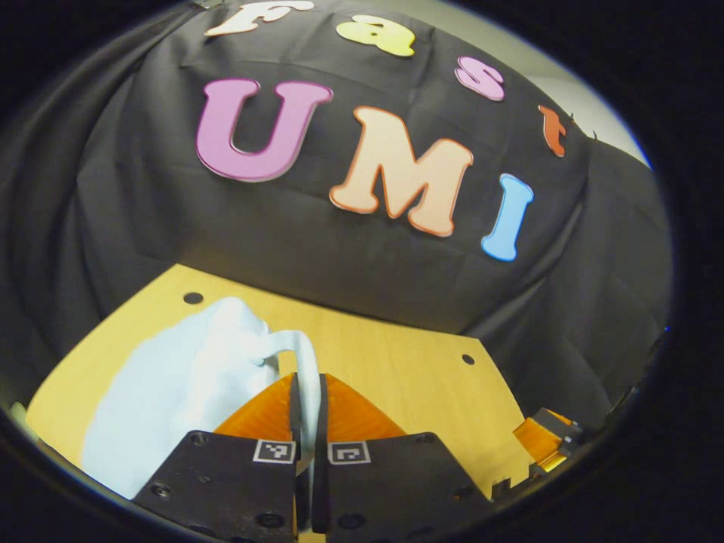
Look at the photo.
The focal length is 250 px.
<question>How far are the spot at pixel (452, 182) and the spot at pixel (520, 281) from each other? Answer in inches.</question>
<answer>18.4 inches</answer>
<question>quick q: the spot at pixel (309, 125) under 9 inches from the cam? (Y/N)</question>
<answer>N</answer>
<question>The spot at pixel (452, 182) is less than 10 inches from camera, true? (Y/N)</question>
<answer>N</answer>
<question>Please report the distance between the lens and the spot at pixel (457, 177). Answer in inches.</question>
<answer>20.8 inches</answer>
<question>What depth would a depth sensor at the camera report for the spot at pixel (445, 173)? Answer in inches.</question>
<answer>20.4 inches</answer>
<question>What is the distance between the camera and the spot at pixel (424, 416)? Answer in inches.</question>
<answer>16.5 inches</answer>
